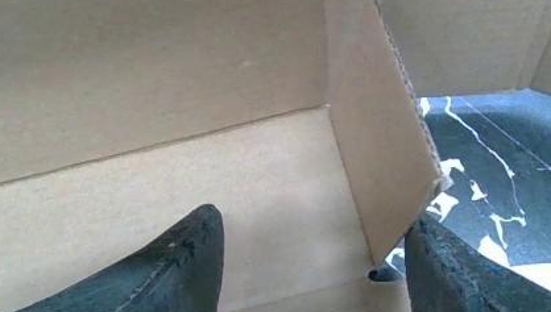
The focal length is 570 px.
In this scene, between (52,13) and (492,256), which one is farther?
(492,256)

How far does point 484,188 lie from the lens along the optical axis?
6.83 inches

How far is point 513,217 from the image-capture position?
16.8 cm

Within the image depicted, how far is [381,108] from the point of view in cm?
14.2

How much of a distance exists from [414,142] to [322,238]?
5.6 centimetres

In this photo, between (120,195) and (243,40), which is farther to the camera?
(120,195)

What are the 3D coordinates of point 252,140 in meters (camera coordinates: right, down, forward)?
(-0.007, -0.005, 0.187)

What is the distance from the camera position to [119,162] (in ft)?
0.619

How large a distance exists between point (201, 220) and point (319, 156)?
5.6cm

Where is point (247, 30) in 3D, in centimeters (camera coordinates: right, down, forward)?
(-0.7, -3.5, 15.9)

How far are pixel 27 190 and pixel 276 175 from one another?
80 millimetres

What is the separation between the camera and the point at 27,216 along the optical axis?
0.604ft

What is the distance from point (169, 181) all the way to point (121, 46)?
0.159ft

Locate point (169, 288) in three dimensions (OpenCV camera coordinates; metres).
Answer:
(-0.018, 0.023, 0.100)

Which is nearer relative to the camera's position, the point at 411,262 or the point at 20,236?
the point at 411,262

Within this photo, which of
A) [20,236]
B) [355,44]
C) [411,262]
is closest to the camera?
[411,262]

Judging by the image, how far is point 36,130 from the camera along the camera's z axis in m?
0.173

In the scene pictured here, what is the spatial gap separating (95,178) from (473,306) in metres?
0.136

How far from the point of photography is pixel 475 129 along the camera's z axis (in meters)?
0.184

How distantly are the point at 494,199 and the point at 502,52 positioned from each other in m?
0.046

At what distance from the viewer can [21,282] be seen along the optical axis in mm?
174

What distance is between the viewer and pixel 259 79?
176mm

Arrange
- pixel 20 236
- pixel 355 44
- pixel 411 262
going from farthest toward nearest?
pixel 20 236 → pixel 355 44 → pixel 411 262
